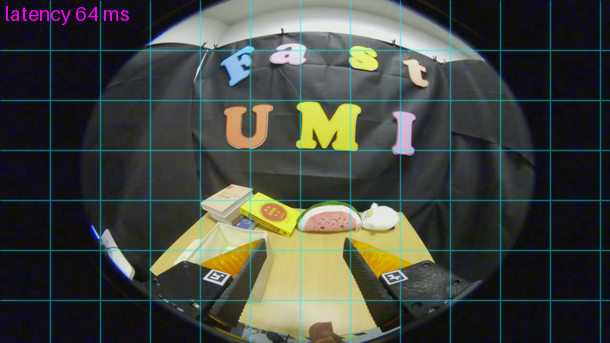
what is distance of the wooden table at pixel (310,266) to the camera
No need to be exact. The wooden table at pixel (310,266) sits about 0.45 meters away.
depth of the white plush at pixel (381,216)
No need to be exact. 0.60 meters, roughly.
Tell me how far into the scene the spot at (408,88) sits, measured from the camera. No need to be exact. Roughly 0.67 meters.
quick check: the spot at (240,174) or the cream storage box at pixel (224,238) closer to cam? That's the cream storage box at pixel (224,238).
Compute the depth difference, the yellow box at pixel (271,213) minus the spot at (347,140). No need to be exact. About -0.15 meters.
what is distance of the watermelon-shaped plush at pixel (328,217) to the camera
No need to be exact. The depth is 0.63 meters.
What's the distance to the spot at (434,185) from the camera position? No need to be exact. Close to 0.82 meters.
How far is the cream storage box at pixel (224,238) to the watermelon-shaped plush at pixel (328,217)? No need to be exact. About 0.44 meters apart.
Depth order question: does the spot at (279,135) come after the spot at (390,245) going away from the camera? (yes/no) Yes.
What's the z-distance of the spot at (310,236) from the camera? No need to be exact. The camera is 0.63 meters from the spot at (310,236).
